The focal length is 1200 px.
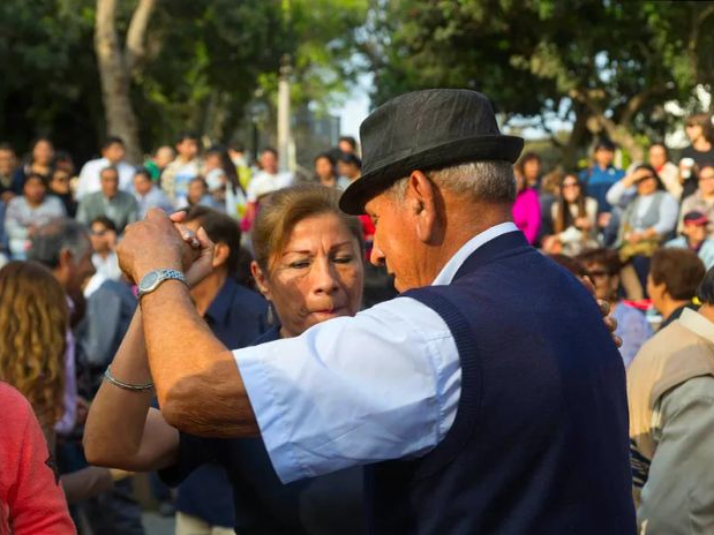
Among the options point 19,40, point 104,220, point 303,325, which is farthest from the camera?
point 19,40

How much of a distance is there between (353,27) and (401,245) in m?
53.5

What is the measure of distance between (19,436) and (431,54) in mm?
30909

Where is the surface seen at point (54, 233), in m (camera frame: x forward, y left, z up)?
(7.33, 1.85, 0.21)

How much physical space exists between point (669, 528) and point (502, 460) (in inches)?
57.8

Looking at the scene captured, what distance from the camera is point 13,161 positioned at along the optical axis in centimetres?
1429

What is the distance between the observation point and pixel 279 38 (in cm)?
3103

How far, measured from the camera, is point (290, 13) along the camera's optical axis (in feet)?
129

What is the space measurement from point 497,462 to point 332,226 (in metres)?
1.71

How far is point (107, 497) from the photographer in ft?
22.7

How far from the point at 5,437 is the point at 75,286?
15.8 ft

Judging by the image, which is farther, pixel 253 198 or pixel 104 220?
pixel 253 198

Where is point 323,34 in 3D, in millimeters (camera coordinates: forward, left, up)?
(61729, 1721, 12019)

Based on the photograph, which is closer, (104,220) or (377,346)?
(377,346)

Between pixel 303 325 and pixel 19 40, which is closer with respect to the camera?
pixel 303 325

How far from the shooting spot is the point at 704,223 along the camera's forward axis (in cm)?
1151

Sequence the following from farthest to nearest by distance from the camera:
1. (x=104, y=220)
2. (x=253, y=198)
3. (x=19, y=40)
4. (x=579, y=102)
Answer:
(x=579, y=102), (x=19, y=40), (x=253, y=198), (x=104, y=220)

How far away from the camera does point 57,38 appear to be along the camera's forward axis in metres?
26.6

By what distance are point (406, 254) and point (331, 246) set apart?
1.28 meters

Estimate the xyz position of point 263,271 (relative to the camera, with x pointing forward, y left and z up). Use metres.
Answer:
(3.96, 0.31, -0.01)

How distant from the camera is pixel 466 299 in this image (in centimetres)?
226

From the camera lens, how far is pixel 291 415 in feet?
7.18

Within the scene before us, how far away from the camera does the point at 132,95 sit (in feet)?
104
